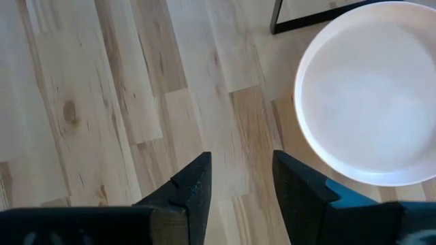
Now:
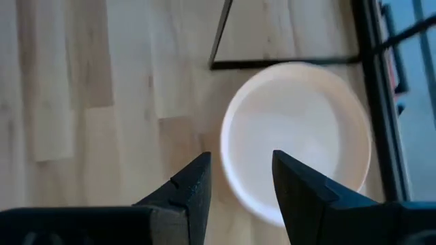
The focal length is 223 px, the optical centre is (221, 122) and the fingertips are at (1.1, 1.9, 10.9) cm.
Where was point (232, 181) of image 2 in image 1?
[311, 144]
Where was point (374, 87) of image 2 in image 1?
out of view
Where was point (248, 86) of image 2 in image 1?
[317, 42]
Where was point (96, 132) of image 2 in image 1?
[177, 113]
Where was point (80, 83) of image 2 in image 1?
[157, 72]
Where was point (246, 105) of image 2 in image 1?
[317, 64]
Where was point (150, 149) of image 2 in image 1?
[226, 122]
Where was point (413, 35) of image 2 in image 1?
out of view
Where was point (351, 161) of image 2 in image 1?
out of view
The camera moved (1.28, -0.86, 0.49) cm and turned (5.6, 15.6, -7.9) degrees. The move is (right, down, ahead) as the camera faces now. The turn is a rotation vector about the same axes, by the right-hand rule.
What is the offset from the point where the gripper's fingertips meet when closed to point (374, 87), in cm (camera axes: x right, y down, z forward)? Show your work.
Same point in image 1: out of view, so can't triangulate
Estimated depth ≈ 28.9 cm
Right of the camera ≈ 20.0 cm
Down from the camera ≈ -4.7 cm
From the fingertips = (right, down, depth) − fingertips = (20.0, -4.7, 28.9) − (1.1, 1.9, 10.9) = (18.9, -6.6, 18.0) cm
Between the fingers? no
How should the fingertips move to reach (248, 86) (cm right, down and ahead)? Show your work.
Same point in image 1: (317, 42)
Lens distortion: small
Without the rotation = (317, 42) rotated by (-5.6, -15.6, 7.9) degrees = (257, 79)
Disparity in x = 257 − 248 = 9 px, too small to triangulate
Estimated depth ≈ 25.5 cm
Right of the camera = (x − centre x) × depth ÷ focal length = (248 − 221) × 25.5 ÷ 223 = 3.1 cm
Down from the camera = (y − centre y) × depth ÷ focal length = (86 − 122) × 25.5 ÷ 223 = -4.1 cm
From the fingertips = (right, down, depth) − fingertips = (3.1, -4.1, 25.5) − (1.1, 1.9, 10.9) = (2.0, -6.0, 14.6) cm
Between the fingers? no
